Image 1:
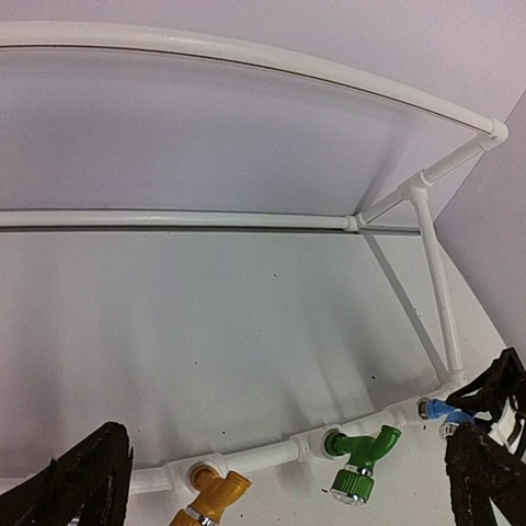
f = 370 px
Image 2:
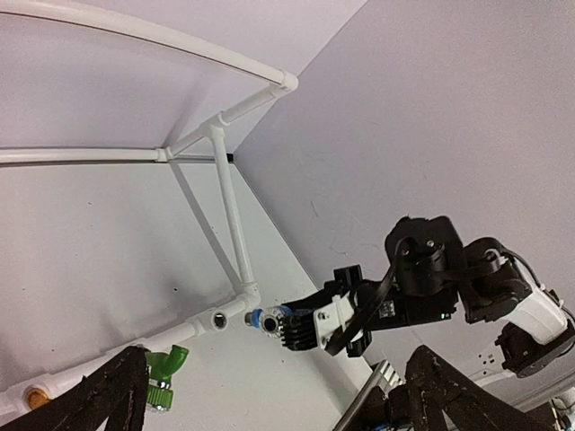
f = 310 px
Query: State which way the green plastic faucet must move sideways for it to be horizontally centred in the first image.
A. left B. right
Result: A.
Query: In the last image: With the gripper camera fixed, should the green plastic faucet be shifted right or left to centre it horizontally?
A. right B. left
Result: A.
